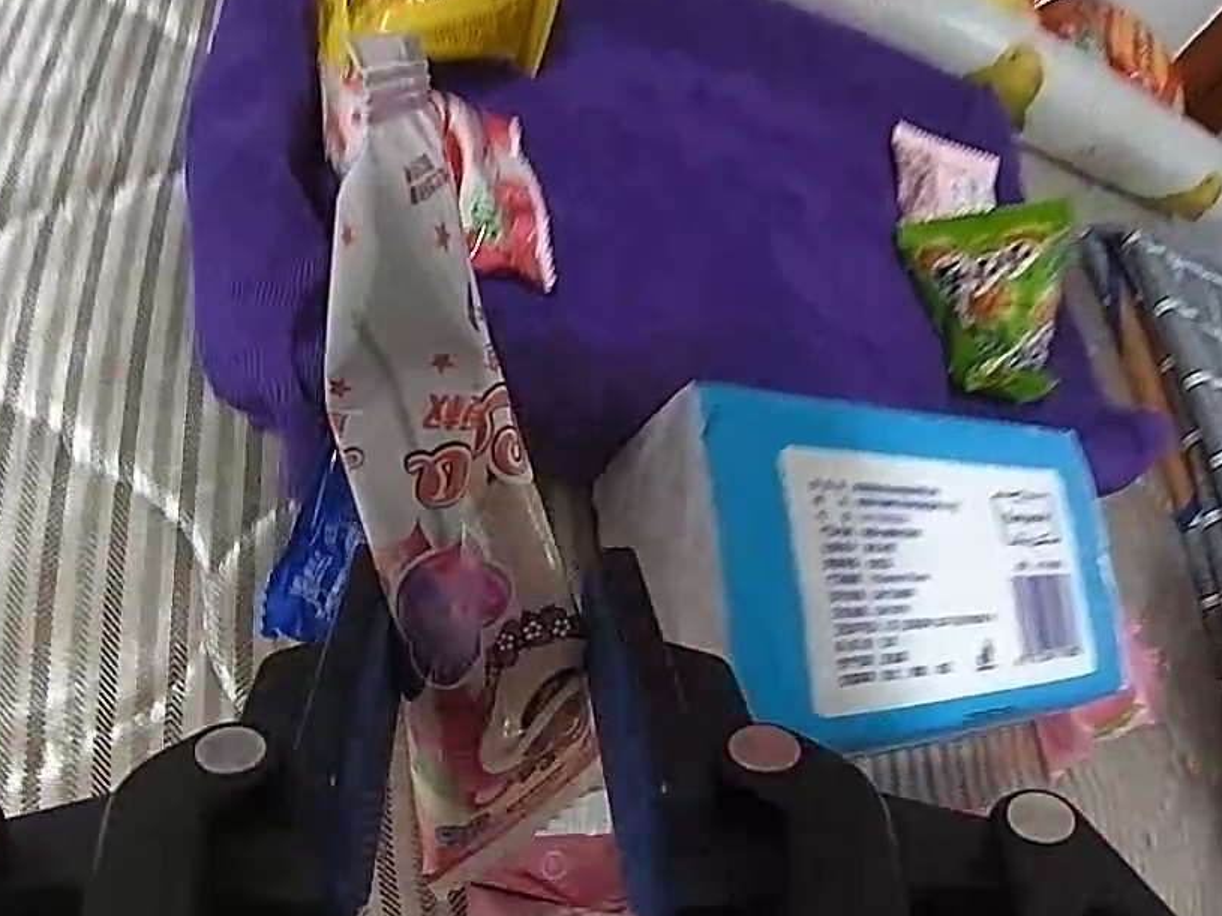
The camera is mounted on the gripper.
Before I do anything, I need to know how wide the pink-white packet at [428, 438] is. 2.2 cm.
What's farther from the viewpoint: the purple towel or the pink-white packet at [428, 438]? The purple towel.
